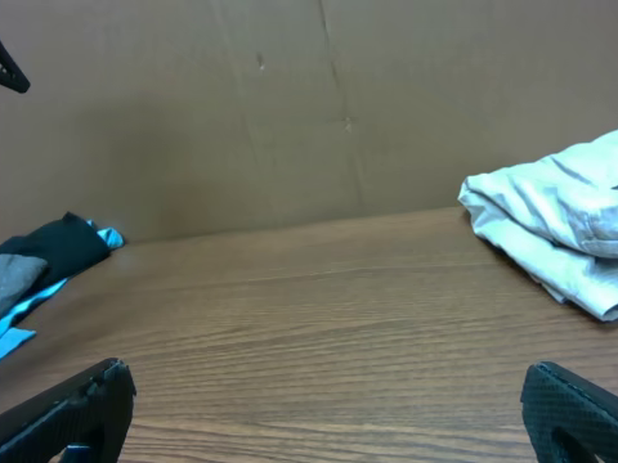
<question>Is the cardboard wall at column 307, row 116 nearer than 0.3 meters to the camera or not? Write 1 for yes and 0 for no.</question>
<answer>0</answer>
<question>How far does the camera sit from the spot at pixel column 330, row 252? Round it.</question>
<answer>0.57 meters</answer>
<question>Find the distance between the spot at pixel column 372, row 115 and the camera. Round it.</question>
<answer>0.59 meters</answer>
<question>How far is the spot at pixel column 26, row 404 from where the picture was taken? Round it.</question>
<answer>0.07 meters</answer>
<question>The spot at pixel column 215, row 207 — depth? Round it.</question>
<answer>0.71 meters</answer>
<question>Can you estimate how far the cardboard wall at column 307, row 116 is from the spot at pixel column 385, row 85? Round it.</question>
<answer>0.12 meters</answer>
